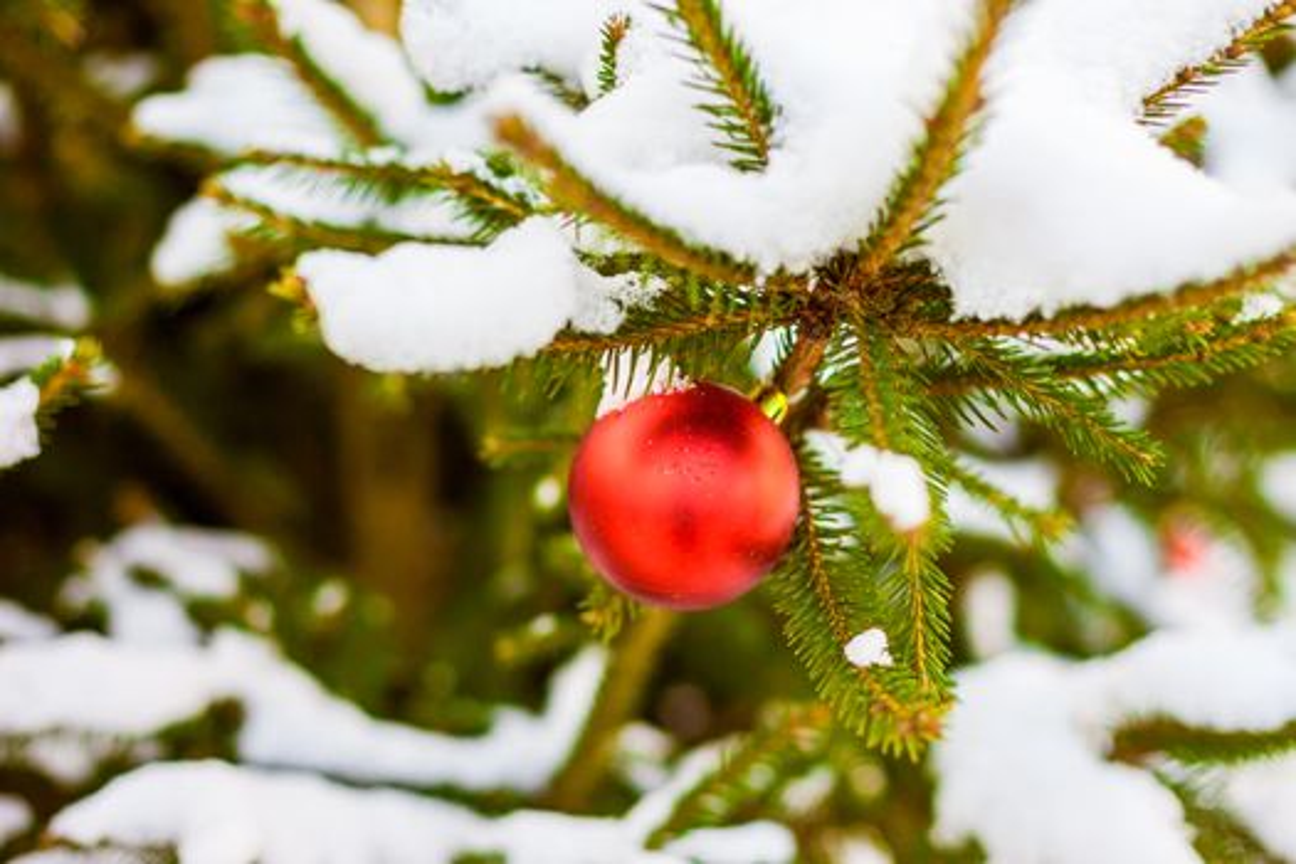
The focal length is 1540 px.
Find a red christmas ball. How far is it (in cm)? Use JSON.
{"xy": [685, 497], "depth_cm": 40.3}
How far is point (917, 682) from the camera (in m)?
0.40
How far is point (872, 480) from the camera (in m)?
0.37
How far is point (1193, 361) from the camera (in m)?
0.42
